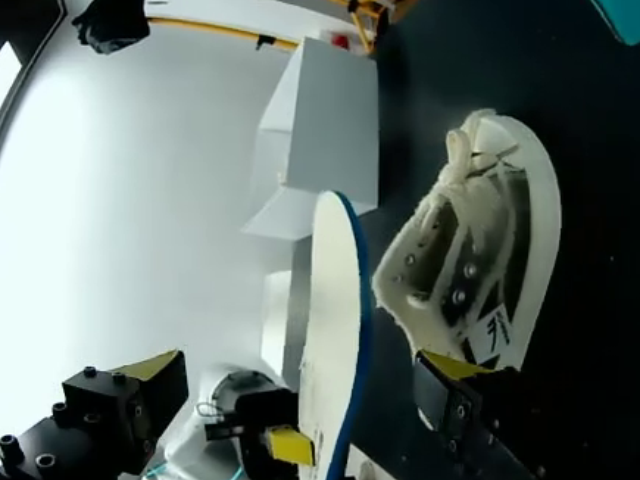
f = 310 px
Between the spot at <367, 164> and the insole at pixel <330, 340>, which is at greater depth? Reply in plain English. Probably the spot at <367, 164>.
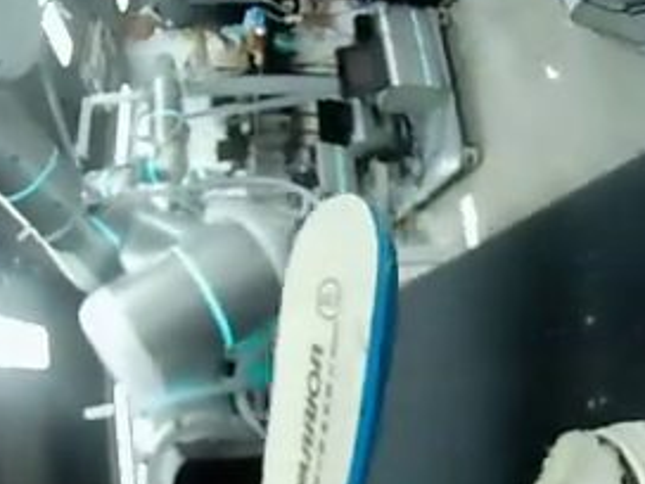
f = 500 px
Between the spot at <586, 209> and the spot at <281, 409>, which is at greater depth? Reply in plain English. Probably the spot at <586, 209>.
